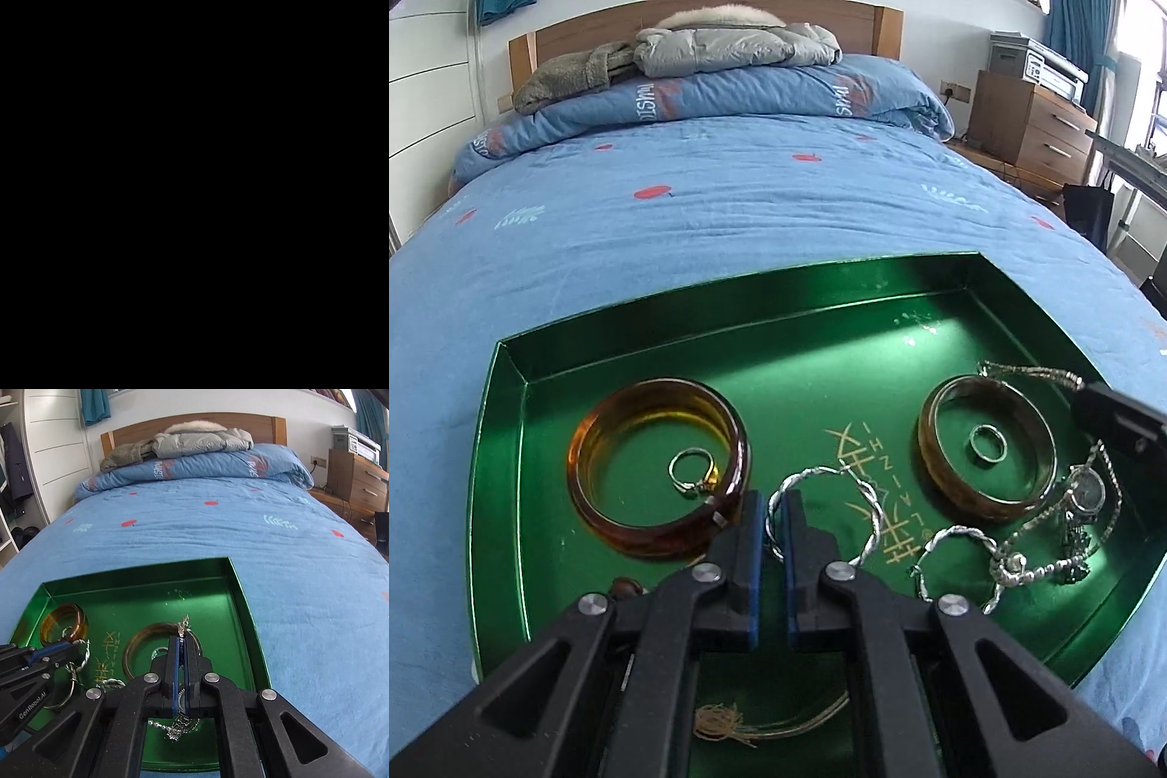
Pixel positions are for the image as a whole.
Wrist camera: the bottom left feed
Looking through the camera, the spot at pixel (313, 546) is about 0.32 m away.
In this image, the depth of the spot at pixel (233, 595) is roughly 0.21 m.
For the spot at pixel (143, 572) versus the spot at pixel (83, 473), closer to the camera is the spot at pixel (143, 572).
The spot at pixel (232, 651) lies at roughly 0.17 m from the camera.
The spot at pixel (161, 680) has a depth from the camera of 0.07 m.
The distance from the camera to the spot at pixel (146, 652) is 0.17 m.
The straight-line distance between the spot at pixel (232, 651) and the spot at pixel (143, 572) is 0.15 m.
